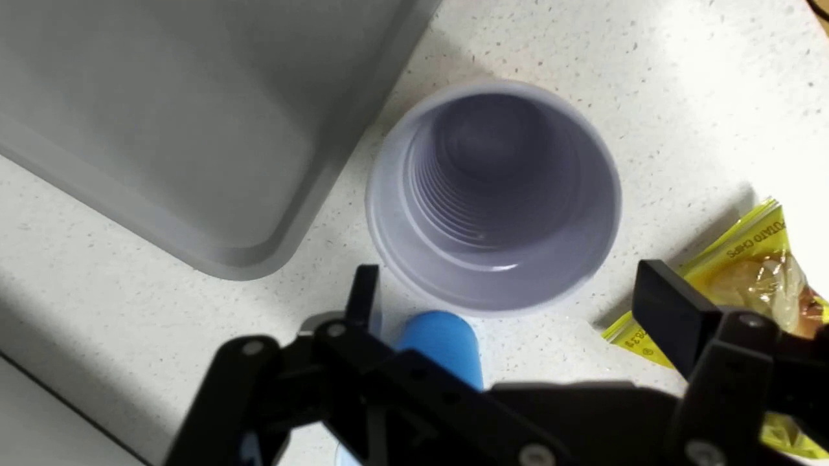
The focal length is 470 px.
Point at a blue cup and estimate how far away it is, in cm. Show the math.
Position in the image: (447, 343)
Edges: (406, 322), (479, 359)
Apparent size = sqrt((479 - 406)^2 + (359 - 322)^2) = 82 px
Physical size ≈ 5.7 cm
Depth = focal length * physical size / apparent size = 470 * 5.7 / 82 = 32.7 cm
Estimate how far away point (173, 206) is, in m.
0.338
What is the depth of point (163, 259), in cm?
36.6
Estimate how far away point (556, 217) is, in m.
0.216
